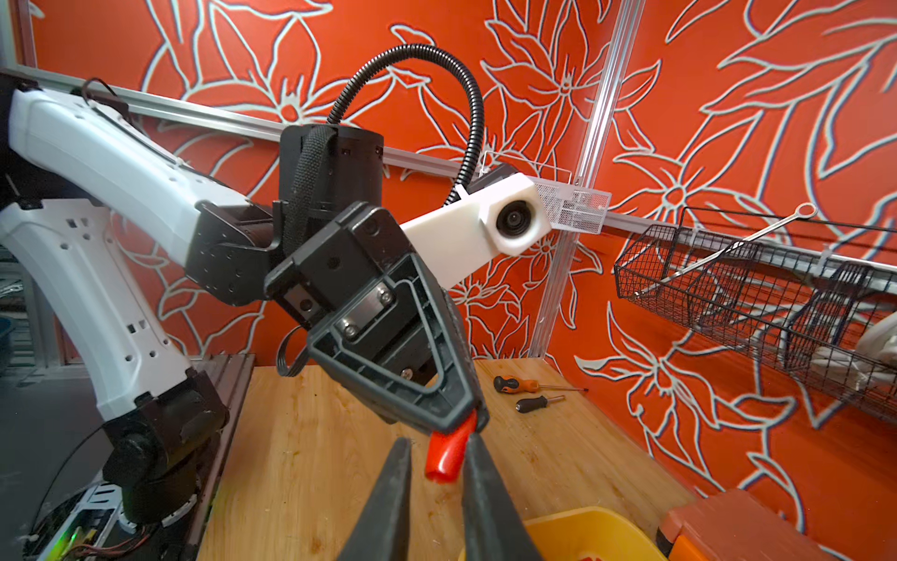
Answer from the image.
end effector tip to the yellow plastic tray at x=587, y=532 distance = 17.0 inches.
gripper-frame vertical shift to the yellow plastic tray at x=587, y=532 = 14.1 inches down.
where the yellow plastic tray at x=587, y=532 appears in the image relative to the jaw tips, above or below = Below.
